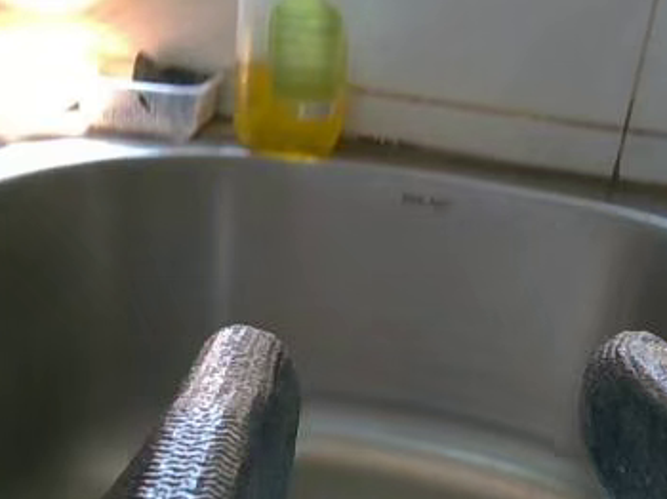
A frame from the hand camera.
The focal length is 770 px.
Identify whichever of pixel column 637, row 210 and pixel column 162, row 67 lies farther from the camera.
Answer: pixel column 162, row 67
How far from pixel column 521, row 128 is pixel column 96, row 48? (Unit: m)
Answer: 0.295 m
Which of pixel column 637, row 199 and pixel column 96, row 48 is the camera farther from?
Answer: pixel column 96, row 48
Where along the depth axis is pixel column 212, row 39, counting from the camera? (Unit: m)
Answer: 0.535 m
How far away does pixel column 170, row 16 sit from the point where this was shot? (Unit: m)
Answer: 0.537 m
depth of pixel column 521, row 128
(Unit: m)
Answer: 0.508 m
